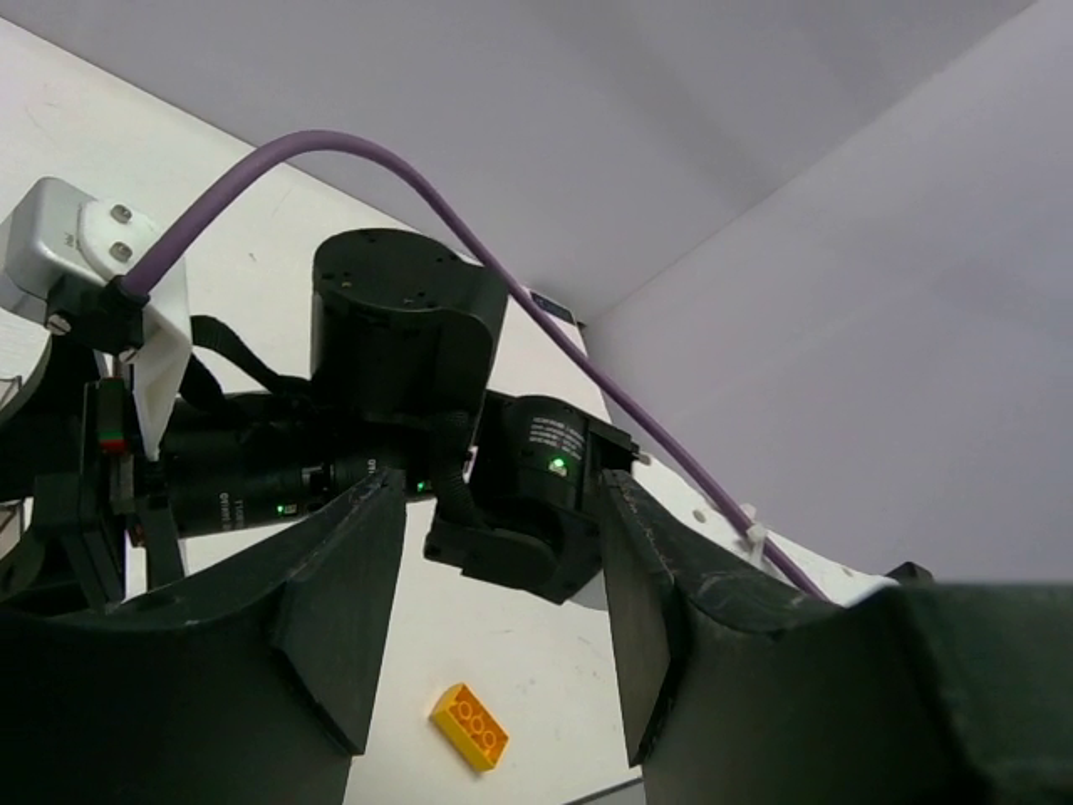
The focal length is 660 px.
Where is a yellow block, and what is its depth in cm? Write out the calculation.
Position in the image: (463, 720)
Endpoints: (443, 696), (497, 760)
Size in the image = √((497 - 443)² + (760 - 696)²) = 84 px
Physical size ≈ 6.9 cm
Distance from the camera = focal length × physical size / size in the image = 660 × 6.9 / 84 = 54.2 cm
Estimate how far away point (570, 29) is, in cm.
70.4
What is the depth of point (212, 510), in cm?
24.7
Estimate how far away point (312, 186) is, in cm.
77.1
